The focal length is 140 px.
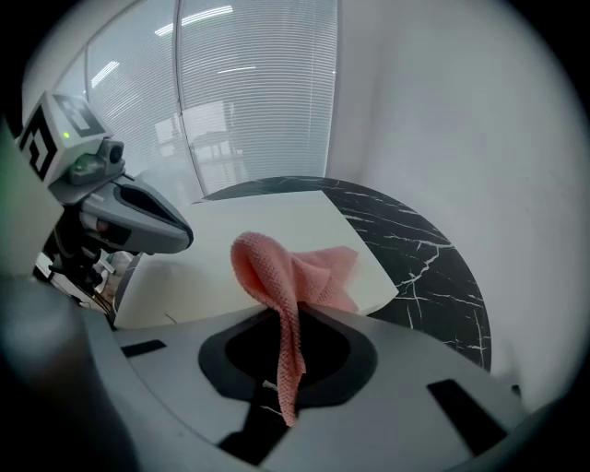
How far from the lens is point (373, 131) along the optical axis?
30.74 inches

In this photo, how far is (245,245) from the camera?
0.317ft

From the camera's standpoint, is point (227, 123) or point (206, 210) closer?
point (206, 210)

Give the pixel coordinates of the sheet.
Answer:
(230,241)

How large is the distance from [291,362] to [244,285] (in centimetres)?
7.4

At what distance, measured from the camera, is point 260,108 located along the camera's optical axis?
0.735 metres

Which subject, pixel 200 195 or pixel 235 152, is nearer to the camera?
pixel 235 152

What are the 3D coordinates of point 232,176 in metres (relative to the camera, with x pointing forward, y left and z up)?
(1.028, 0.497, 0.468)

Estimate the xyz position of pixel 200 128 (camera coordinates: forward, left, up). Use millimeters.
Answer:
(736, 666, 752)

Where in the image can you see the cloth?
[294,272]

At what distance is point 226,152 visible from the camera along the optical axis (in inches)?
35.25

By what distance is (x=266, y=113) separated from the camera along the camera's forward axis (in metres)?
0.768

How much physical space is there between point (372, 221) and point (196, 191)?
131.3cm

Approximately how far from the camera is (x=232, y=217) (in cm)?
21.8

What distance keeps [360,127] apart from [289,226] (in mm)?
1126

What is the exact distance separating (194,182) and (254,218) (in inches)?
46.19

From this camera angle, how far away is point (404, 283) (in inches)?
7.48

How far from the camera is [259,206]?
24.0cm

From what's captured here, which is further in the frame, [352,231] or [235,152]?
[235,152]
